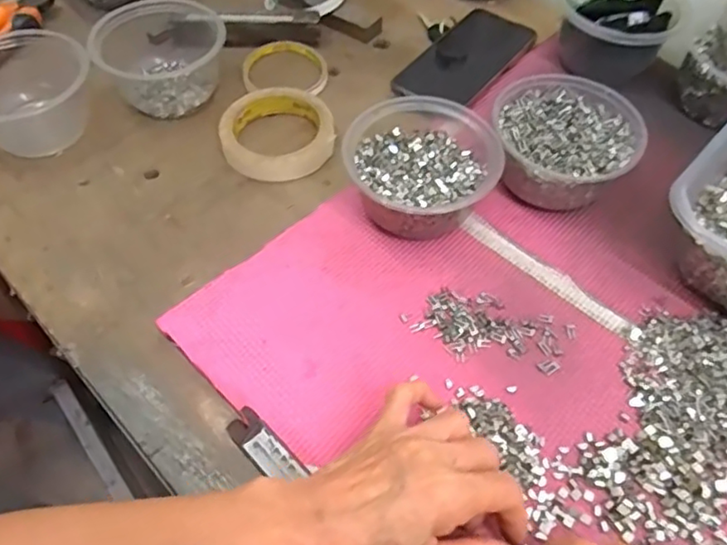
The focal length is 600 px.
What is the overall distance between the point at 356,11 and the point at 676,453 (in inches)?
19.97

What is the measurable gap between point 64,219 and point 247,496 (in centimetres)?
30.6

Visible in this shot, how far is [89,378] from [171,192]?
6.65 inches

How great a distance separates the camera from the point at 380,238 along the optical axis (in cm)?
47.1

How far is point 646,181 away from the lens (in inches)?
20.24

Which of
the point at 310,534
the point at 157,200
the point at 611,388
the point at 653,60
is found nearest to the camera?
the point at 310,534

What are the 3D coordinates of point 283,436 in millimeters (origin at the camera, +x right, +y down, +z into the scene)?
(-50, 104, 383)

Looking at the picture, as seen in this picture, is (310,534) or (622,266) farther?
(622,266)

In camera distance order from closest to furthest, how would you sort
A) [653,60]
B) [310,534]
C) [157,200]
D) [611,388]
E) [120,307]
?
1. [310,534]
2. [611,388]
3. [120,307]
4. [157,200]
5. [653,60]

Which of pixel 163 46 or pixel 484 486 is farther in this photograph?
pixel 163 46

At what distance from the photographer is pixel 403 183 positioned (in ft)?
1.484

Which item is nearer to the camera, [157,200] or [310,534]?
[310,534]

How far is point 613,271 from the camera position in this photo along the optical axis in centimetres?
45.7

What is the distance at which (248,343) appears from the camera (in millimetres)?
413

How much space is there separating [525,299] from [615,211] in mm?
125

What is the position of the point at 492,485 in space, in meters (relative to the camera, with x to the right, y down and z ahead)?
(0.066, 0.109, 0.307)

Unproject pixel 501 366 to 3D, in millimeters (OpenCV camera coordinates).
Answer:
(93, 64, 409)

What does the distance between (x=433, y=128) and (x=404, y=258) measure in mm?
111

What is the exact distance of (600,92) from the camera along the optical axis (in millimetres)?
493

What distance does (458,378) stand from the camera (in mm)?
402

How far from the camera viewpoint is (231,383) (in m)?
0.399

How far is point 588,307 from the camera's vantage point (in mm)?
437

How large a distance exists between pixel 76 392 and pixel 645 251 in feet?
2.885
